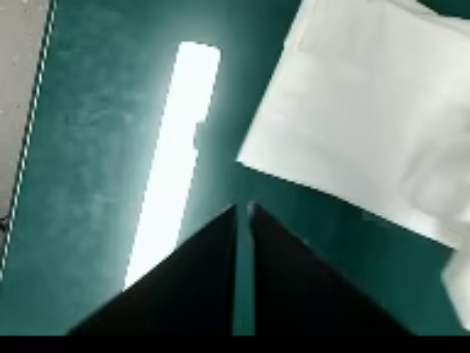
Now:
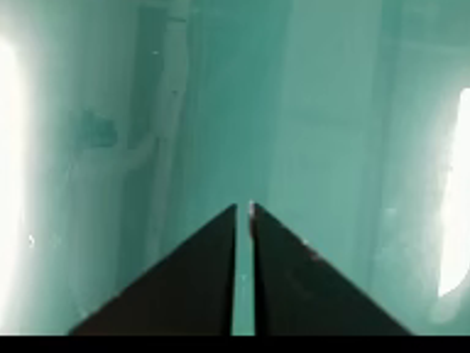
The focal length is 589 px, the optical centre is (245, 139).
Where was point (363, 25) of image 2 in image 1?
out of view
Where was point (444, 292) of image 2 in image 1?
out of view
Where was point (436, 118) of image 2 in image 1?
out of view
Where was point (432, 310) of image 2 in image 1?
out of view
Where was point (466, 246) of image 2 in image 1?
out of view
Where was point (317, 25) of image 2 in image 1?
out of view
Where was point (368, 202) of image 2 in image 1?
out of view
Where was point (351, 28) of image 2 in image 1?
out of view
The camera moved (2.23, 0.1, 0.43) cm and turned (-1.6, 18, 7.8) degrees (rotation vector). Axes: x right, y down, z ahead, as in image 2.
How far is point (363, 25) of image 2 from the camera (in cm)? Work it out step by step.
Match in image 1: out of view, so can't triangulate
Depth ≈ 55.1 cm
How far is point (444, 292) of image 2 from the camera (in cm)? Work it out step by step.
Match in image 1: out of view, so can't triangulate
Depth ≈ 58.5 cm
